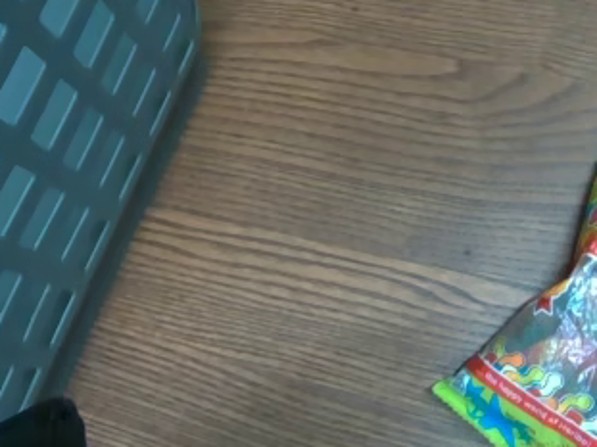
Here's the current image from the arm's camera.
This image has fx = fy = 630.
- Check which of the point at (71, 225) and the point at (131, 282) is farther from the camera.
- the point at (131, 282)
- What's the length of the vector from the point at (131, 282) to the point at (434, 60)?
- 211 mm
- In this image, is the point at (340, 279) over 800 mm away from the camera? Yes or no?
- no
